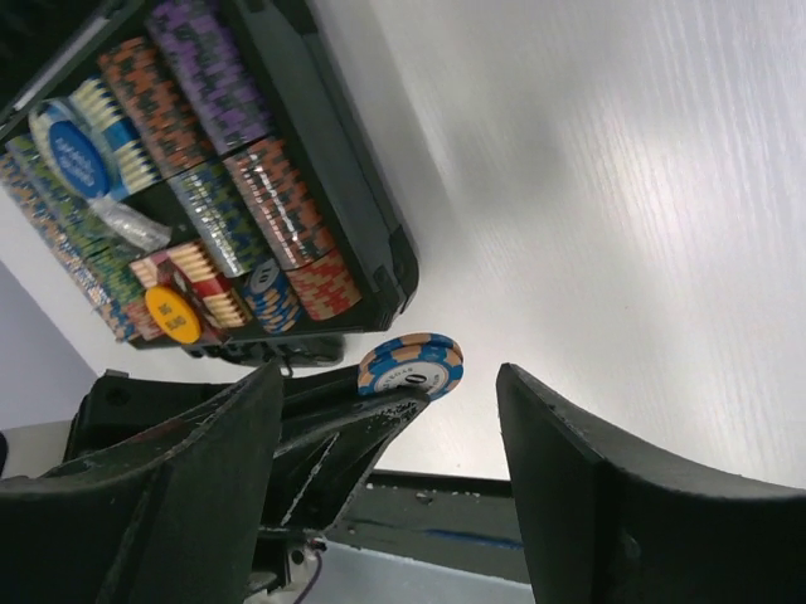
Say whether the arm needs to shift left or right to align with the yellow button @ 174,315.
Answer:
Left.
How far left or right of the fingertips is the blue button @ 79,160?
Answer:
Left 195 mm.
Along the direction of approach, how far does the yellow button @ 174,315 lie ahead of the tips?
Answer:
~141 mm.
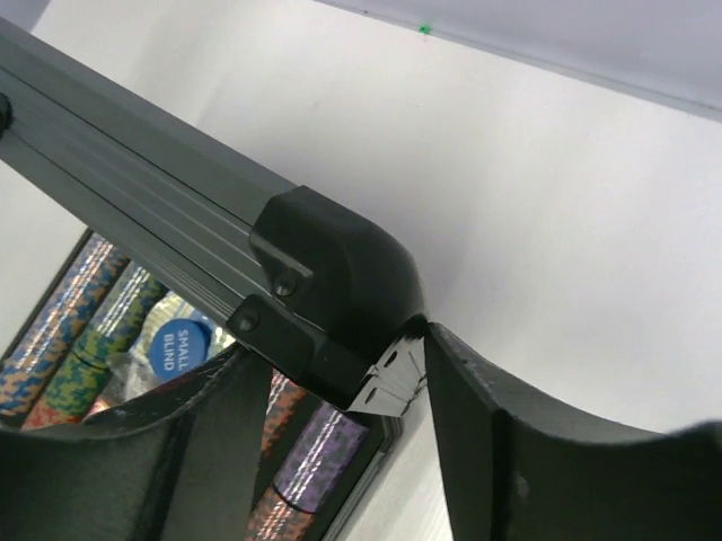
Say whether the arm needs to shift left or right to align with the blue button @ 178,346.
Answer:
Left.
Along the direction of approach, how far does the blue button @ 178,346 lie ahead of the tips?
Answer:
~89 mm.
